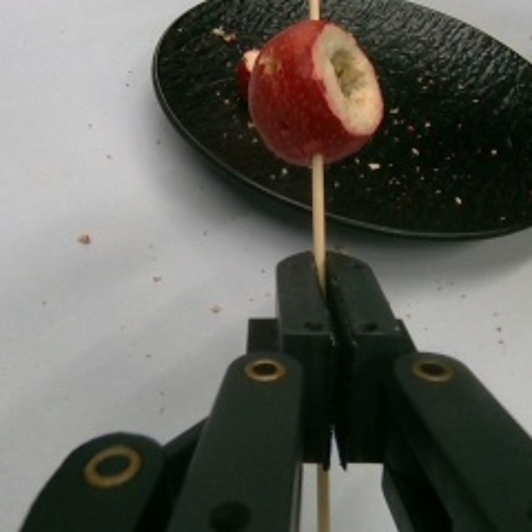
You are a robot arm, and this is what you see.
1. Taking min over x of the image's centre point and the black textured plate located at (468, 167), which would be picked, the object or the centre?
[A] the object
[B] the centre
[B]
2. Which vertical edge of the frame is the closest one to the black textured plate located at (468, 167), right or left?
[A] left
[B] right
[B]
